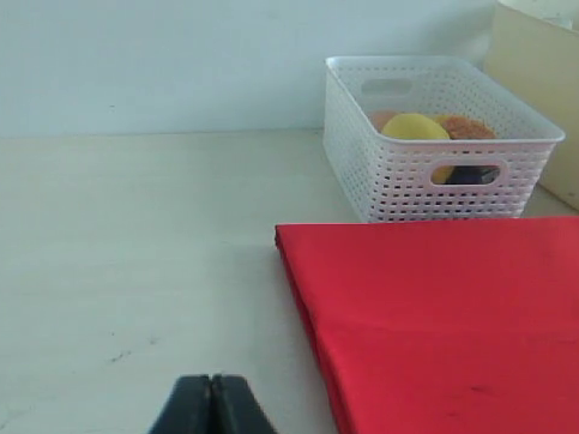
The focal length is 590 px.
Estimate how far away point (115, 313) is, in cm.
41.5
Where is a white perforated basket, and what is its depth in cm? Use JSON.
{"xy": [384, 173], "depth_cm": 46.2}
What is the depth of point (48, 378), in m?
0.36
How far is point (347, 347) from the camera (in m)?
0.36
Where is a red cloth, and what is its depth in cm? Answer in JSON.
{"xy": [450, 330], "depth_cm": 37.7}
